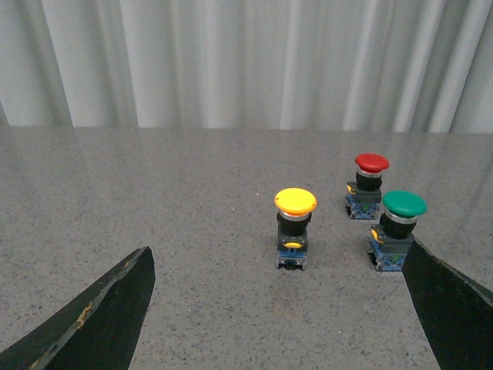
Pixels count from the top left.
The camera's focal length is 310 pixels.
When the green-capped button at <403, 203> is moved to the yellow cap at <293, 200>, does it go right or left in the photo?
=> Left
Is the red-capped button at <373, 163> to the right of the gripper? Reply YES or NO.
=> YES
